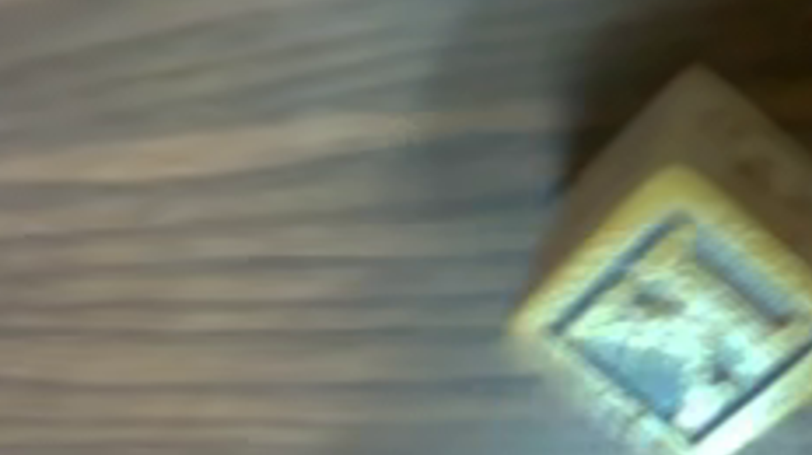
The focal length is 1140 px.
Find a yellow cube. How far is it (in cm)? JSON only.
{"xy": [691, 320], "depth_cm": 12.3}
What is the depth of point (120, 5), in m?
0.154
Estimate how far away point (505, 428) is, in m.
0.173
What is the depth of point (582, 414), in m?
0.170
